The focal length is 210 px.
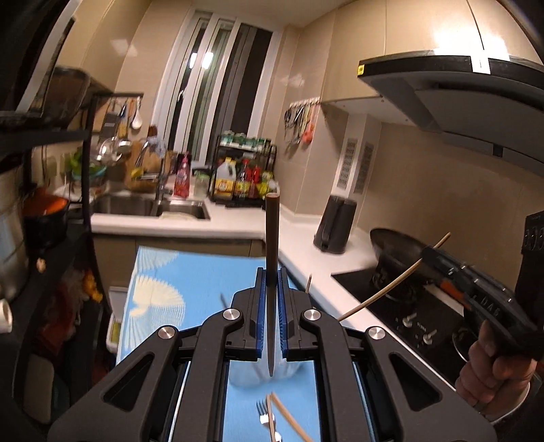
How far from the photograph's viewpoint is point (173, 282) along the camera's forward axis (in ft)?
1.80

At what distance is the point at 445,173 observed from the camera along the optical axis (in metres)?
0.69

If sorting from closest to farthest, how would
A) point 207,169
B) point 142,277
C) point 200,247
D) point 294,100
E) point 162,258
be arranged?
point 142,277, point 162,258, point 200,247, point 294,100, point 207,169

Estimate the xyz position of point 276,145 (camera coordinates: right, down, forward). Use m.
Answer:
(0.027, -0.529, 1.386)

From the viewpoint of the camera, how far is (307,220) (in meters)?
1.20

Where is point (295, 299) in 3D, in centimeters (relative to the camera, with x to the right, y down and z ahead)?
(1.0, 3.6, 9.2)

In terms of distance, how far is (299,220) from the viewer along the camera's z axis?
3.896 ft

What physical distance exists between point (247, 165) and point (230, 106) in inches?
18.78

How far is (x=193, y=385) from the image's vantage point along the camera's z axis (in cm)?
4.2

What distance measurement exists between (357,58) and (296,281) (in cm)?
101.4

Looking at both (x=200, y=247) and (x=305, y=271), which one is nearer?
(x=305, y=271)

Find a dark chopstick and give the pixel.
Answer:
(272,234)

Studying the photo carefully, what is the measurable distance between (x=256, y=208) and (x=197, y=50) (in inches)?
49.10

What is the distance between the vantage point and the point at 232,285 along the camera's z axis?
614 mm

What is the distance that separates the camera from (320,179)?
114.5cm

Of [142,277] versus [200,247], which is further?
[200,247]

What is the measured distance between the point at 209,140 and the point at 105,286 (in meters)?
1.13

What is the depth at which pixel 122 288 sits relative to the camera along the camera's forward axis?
0.77m
